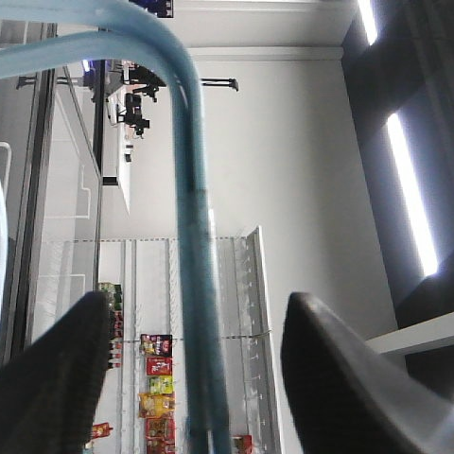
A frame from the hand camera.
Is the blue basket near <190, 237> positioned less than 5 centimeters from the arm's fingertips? Yes
